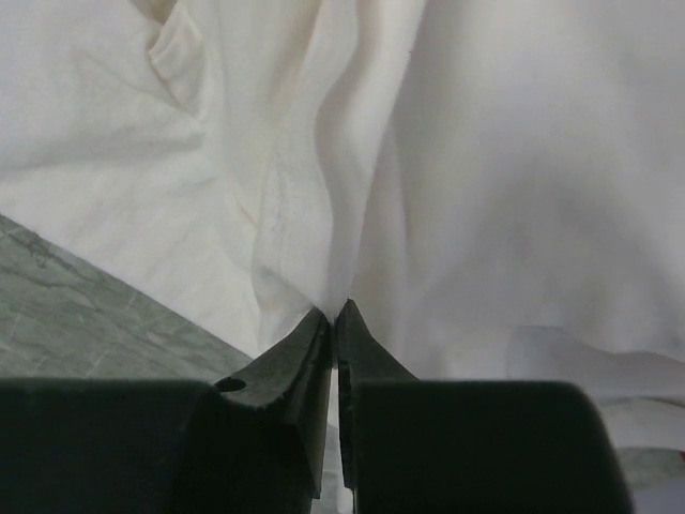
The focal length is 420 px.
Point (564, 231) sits 148 mm from the camera.
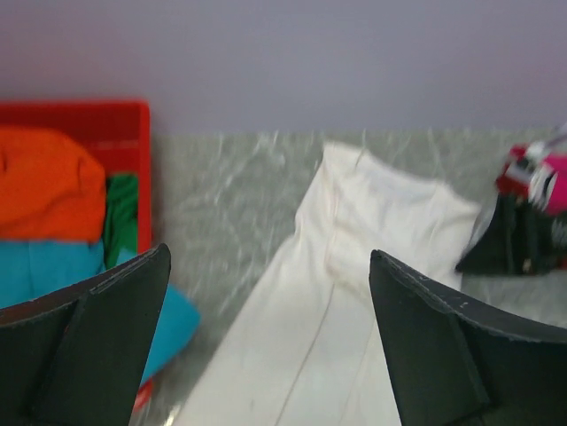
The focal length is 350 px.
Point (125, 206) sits 465 mm from the camera.
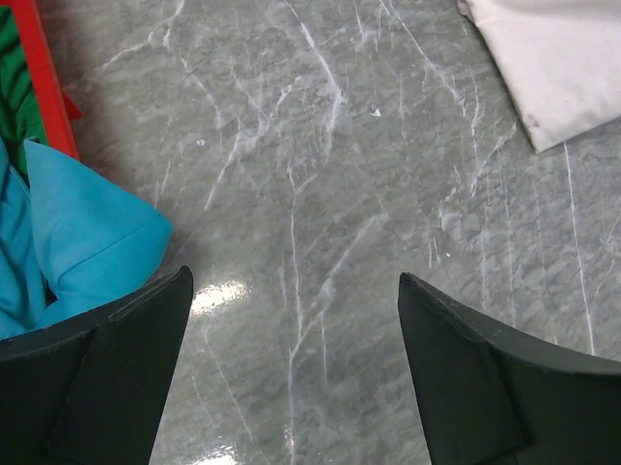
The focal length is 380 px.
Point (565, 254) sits 374 mm from the camera.
